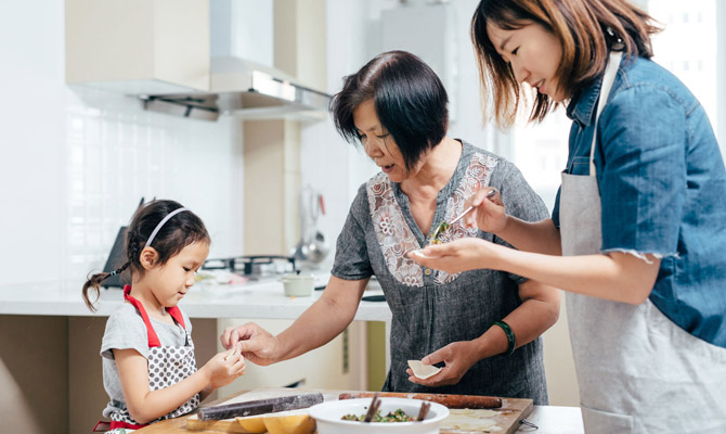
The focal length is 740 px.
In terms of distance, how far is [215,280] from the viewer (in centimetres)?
251

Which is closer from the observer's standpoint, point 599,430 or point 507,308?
point 599,430

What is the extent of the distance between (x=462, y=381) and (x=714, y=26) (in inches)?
117

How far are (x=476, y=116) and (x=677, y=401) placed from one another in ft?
10.3

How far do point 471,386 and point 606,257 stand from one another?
0.68 m

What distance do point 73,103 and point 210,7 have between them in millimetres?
744

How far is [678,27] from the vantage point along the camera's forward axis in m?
3.77

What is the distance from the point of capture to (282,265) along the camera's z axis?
3.19 m

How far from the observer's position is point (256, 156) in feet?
12.6

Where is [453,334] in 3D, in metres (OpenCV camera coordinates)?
(0.19, 0.24, 1.53)

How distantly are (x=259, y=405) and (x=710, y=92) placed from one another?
10.7ft

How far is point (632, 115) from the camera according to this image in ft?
3.00

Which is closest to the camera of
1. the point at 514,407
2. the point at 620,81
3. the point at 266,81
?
the point at 620,81

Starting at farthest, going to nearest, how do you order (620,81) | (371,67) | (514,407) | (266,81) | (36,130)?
(266,81) > (36,130) > (371,67) > (514,407) > (620,81)

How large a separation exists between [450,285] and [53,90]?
69.0 inches

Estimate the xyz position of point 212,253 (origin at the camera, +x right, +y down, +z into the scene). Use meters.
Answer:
(-0.72, 0.17, 3.57)

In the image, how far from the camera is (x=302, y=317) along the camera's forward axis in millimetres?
1637

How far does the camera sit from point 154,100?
10.1 feet

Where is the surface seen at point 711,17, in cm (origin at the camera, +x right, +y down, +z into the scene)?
(175, -100, 373)

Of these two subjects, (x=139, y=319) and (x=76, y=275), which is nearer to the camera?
(x=139, y=319)

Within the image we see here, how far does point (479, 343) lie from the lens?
1418 millimetres

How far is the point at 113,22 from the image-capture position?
265 cm

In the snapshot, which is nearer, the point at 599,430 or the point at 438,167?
the point at 599,430
